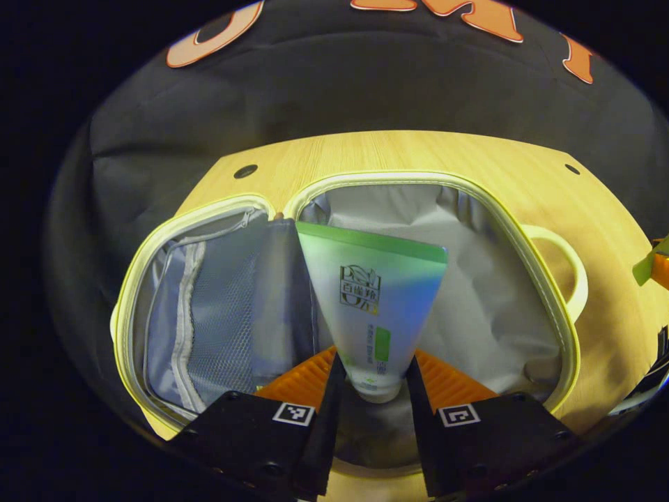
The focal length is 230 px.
> Where along the depth axis is the point at column 520, row 357, counting from the camera?
A. 0.7 inches
B. 4.8 inches
C. 2.5 inches
D. 1.3 inches
B
> What's the depth to the point at column 504, row 356?
A. 5.3 inches
B. 8.3 inches
C. 13.2 inches
D. 3.3 inches
A
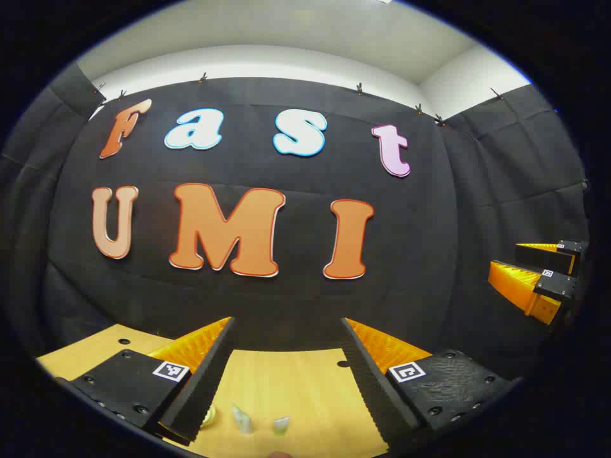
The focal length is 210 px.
> Where along the depth axis is the point at column 265, row 185, counting from the camera?
A. 17.8 inches
B. 39.1 inches
C. 26.4 inches
D. 12.0 inches
C
> What's the depth to the point at column 424, row 284?
A. 18.6 inches
B. 30.2 inches
C. 48.9 inches
D. 79.3 inches
B
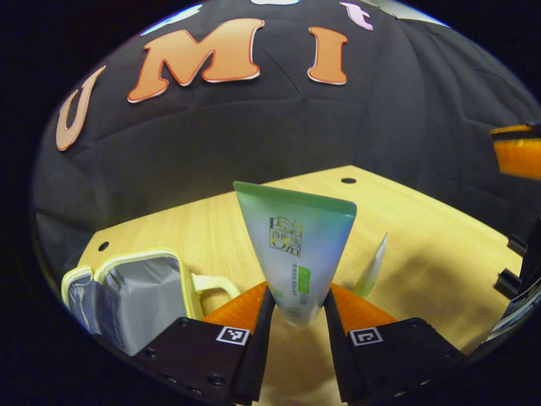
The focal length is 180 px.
> Where along the depth axis is the point at column 369, row 112, counting from the camera?
A. 7.5 inches
B. 12.7 inches
C. 4.5 inches
D. 21.5 inches
D
> What's the depth to the wooden table at column 435, row 254?
A. 2.6 inches
B. 8.5 inches
C. 5.7 inches
D. 3.8 inches
B
